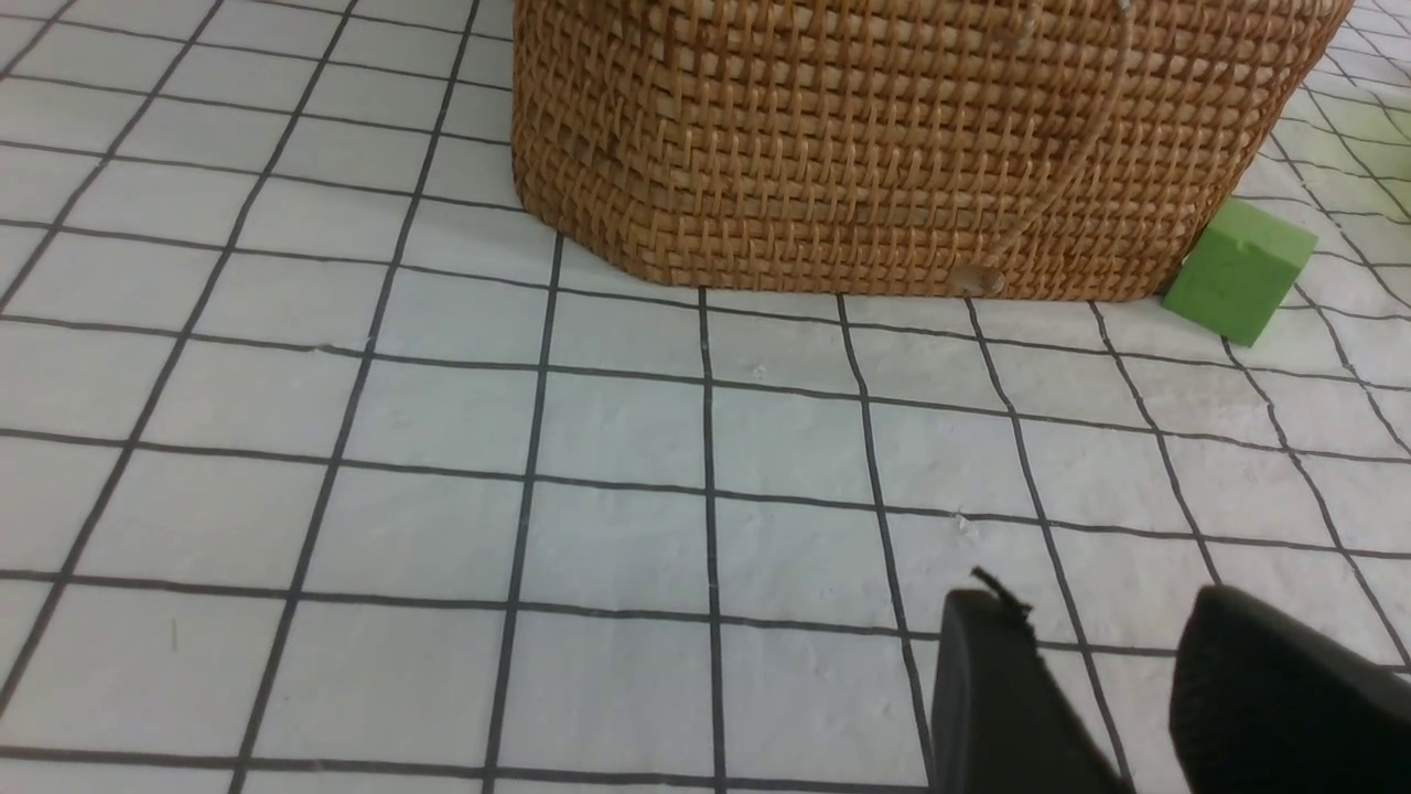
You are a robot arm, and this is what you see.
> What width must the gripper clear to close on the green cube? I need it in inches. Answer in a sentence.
The breadth of the green cube is about 1.4 inches.
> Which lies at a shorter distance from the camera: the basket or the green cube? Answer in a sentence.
Comparing the basket with the green cube, the nearer to the camera is the basket.
